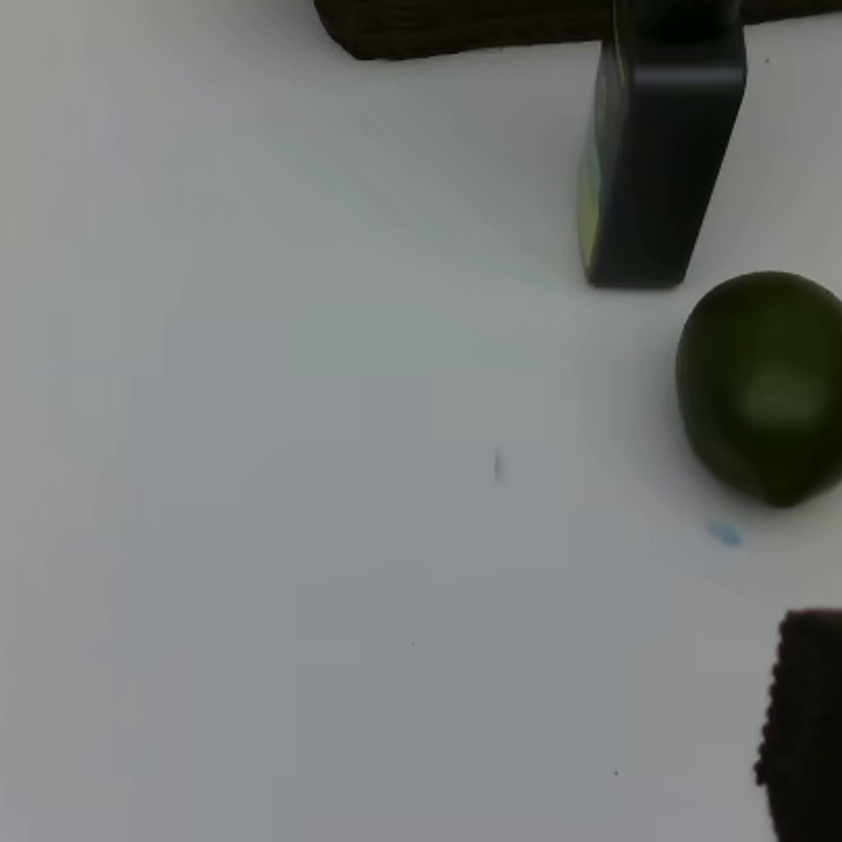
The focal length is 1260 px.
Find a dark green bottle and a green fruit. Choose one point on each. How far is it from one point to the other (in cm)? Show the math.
Dark green bottle: pixel (672, 77), depth ~ 36.7 cm
Green fruit: pixel (774, 373), depth ~ 37.1 cm
Gap in the image plane ~ 9.1 cm
Depth gap = 37.1 - 36.7 = 0.4 cm
Total distance = sqrt(gap in the image plane**2 + depth gap**2) = sqrt(9.1**2 + 0.4**2) = 9.1 cm
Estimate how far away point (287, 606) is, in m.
0.383
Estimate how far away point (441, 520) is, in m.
0.397
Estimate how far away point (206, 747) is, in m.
0.359
